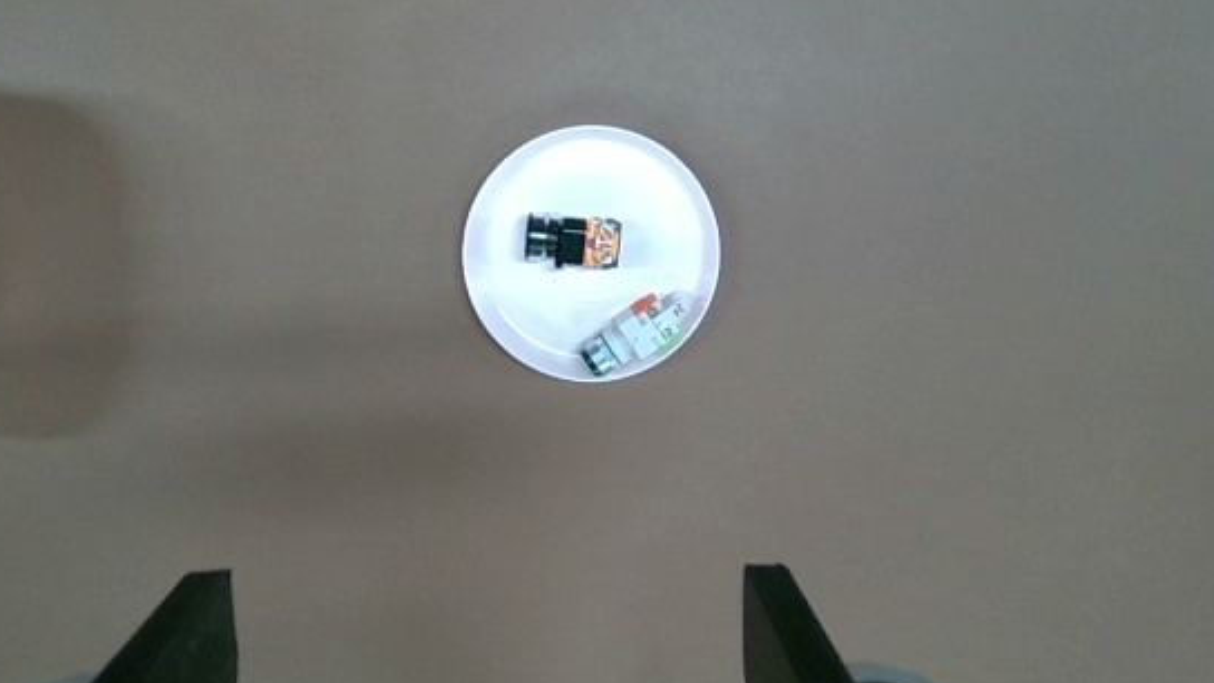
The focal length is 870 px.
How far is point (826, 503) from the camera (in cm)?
65.6
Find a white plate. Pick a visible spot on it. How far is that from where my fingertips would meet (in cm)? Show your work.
Where the fingertips would meet: at (487, 583), depth ≈ 16.4 cm
White plate: at (592, 170), depth ≈ 62.7 cm
Ahead = object depth − fingertip depth = 62.7 − 16.4 = 46.3 cm
Right of the fingertips ≈ 4.5 cm
Down from the fingertips ≈ -13.1 cm
Straight-line distance = √(ahead² + right² + down²) = √(46.3² + 4.5² + (-13.1)²) = 48.3 cm
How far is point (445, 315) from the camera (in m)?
0.645
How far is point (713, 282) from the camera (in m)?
0.625
